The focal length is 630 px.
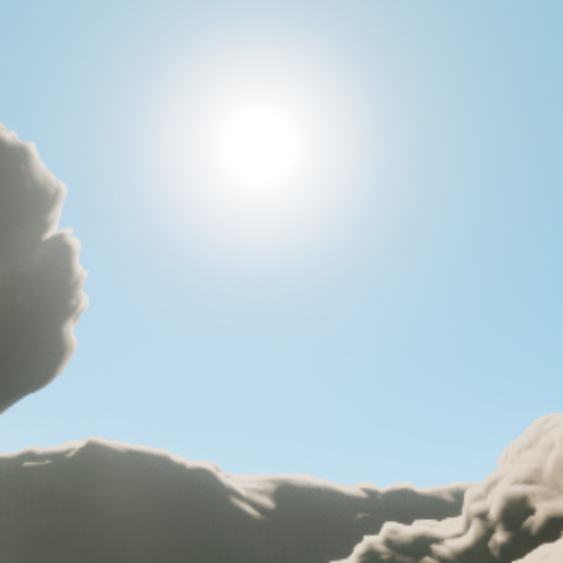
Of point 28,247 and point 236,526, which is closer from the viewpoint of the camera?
point 28,247

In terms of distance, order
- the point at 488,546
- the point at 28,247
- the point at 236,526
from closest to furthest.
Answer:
the point at 28,247 → the point at 488,546 → the point at 236,526

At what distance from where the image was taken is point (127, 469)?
163ft

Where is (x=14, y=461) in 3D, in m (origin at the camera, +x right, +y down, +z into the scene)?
(-21.04, 14.04, 49.78)

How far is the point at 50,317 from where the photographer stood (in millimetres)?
25079

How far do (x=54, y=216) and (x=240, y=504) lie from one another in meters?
35.7

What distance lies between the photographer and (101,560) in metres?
46.8

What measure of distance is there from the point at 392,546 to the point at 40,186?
84.1 ft

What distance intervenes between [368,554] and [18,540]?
1077 inches

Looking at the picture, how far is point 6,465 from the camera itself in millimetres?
49744

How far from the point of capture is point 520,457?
1423 inches

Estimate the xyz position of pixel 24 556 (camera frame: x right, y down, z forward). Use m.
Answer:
(-18.17, 19.26, 44.92)

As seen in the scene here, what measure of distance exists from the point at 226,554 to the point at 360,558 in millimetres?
21586

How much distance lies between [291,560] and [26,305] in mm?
38217

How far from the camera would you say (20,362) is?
23.3 m

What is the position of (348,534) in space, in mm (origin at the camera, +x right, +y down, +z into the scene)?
(5885, 22533, 57699)

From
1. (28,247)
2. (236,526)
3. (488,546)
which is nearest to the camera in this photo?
(28,247)

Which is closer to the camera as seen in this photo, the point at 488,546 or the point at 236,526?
the point at 488,546

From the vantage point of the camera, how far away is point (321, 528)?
57463 mm

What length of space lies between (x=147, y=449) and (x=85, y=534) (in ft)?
24.5

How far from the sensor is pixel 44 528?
4774cm

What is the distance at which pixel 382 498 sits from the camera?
214 feet
